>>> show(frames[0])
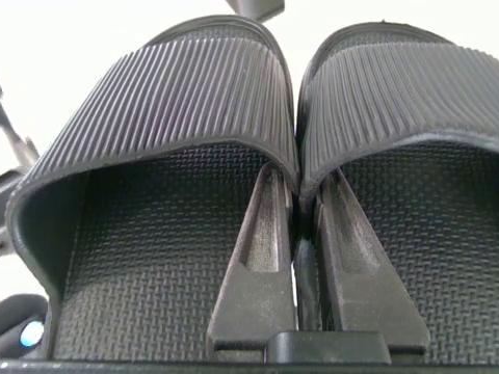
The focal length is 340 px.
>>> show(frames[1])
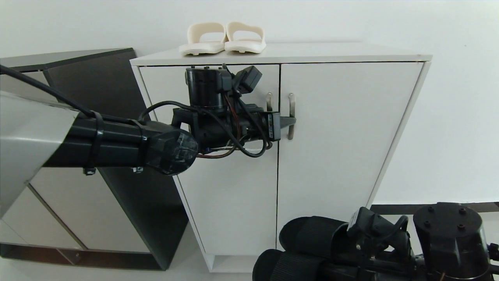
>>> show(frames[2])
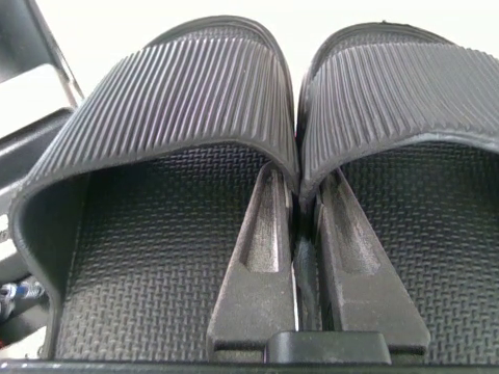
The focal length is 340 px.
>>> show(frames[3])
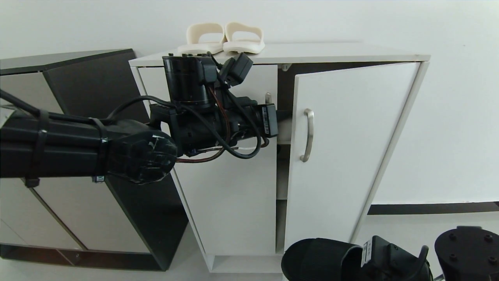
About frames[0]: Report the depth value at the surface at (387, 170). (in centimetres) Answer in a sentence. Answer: The camera is 11.7 centimetres from the surface at (387, 170).
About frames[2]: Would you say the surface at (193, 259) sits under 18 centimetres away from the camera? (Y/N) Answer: Y
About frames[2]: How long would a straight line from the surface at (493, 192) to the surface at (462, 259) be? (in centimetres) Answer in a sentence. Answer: That's roughly 2.7 centimetres.
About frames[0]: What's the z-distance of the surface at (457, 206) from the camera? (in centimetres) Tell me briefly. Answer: Somewhere near 10.9 centimetres.
